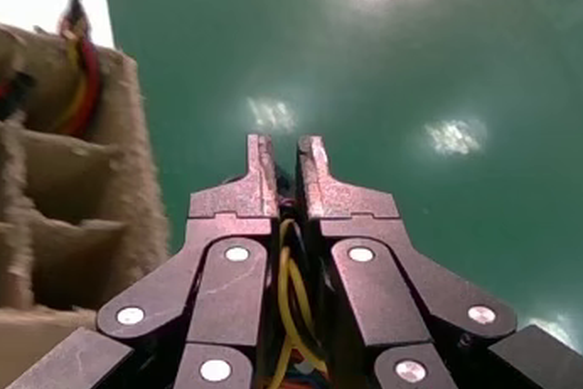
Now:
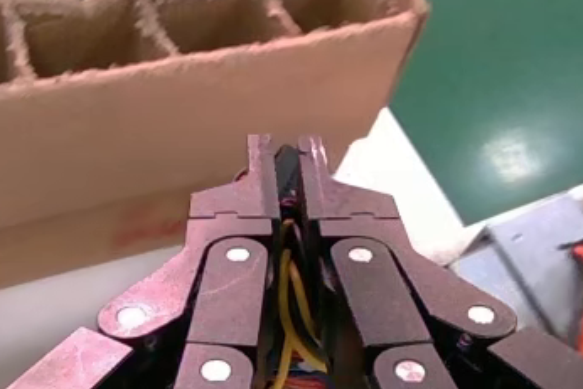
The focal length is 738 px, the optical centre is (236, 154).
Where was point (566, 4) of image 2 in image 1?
[430, 237]
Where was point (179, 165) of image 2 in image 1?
out of view
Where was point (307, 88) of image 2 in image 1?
[23, 357]
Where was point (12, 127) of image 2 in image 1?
out of view
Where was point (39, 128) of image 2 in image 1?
out of view
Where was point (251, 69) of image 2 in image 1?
out of view
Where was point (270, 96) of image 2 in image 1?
out of view
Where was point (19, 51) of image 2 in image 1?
out of view
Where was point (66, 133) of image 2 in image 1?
out of view
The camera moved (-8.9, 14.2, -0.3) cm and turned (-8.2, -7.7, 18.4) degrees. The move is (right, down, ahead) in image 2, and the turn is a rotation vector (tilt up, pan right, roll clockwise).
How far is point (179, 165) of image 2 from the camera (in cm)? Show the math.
Match in image 1: out of view, so can't triangulate
Estimated depth ≈ 54.3 cm
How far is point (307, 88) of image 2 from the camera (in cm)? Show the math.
Match in image 1: (23, 357)
Lens distortion: small
Corrected for the turn = (23, 357) rotated by (8.2, 7.7, -18.4) degrees = (184, 283)
Disparity in y = 283 - 88 = 195 px
Pixels from centre = 283 - 154 = 129 px
Depth = (focal length · move down - pixels from centre · move ahead) / disparity = (738 · 14.2 - 129 · (-0.3)) / 195 = (10479.6 - (-38.7)) / 195 = 10518.3 / 195 = 53.9 cm
